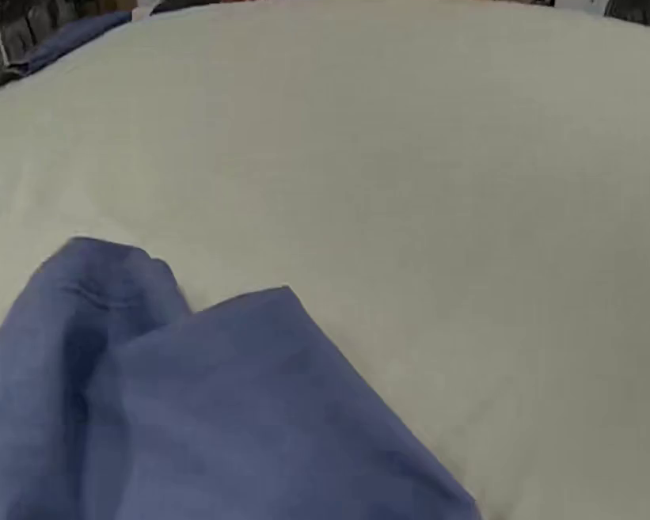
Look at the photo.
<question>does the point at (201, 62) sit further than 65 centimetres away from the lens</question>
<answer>No.</answer>
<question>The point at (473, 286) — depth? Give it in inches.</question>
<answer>6.3 inches.</answer>
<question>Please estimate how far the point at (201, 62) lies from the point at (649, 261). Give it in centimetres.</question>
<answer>46.1 centimetres.</answer>
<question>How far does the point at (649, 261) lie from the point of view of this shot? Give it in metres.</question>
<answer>0.153 metres.</answer>
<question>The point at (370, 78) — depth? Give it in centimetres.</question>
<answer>33.1 centimetres.</answer>
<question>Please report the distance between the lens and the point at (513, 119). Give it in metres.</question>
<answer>0.253 metres.</answer>
